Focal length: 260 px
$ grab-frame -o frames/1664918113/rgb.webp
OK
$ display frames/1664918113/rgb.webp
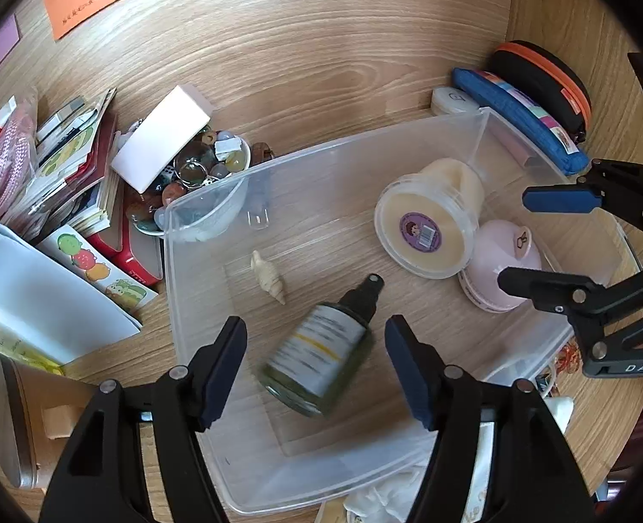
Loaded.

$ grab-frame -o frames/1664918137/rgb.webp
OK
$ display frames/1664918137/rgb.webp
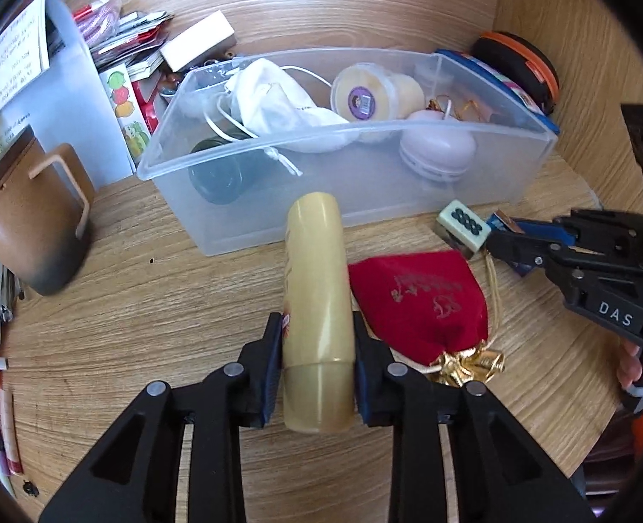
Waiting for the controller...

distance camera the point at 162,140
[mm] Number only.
103
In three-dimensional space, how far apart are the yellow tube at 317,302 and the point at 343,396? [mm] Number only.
37
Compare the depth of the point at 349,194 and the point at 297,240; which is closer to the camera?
point at 297,240
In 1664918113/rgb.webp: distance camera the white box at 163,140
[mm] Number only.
132
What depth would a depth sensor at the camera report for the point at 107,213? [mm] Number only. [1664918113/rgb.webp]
117
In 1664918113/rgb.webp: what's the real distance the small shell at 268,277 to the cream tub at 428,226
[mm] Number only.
107
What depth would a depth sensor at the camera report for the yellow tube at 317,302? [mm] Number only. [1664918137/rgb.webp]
97
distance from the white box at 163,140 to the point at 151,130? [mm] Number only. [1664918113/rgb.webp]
11
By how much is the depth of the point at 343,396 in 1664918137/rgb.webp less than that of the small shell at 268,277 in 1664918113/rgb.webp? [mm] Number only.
90
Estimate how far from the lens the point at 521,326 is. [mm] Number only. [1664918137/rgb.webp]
126
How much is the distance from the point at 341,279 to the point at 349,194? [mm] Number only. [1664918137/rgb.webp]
52
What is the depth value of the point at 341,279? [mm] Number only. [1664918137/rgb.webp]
105
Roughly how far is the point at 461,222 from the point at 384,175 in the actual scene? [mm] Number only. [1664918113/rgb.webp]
76
